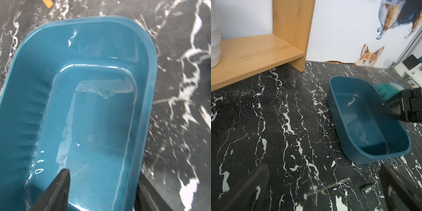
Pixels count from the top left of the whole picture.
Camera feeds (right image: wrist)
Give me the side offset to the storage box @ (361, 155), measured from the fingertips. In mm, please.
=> right by 69 millimeters
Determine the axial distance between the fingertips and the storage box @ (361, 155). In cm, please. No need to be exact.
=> approx. 10 centimeters
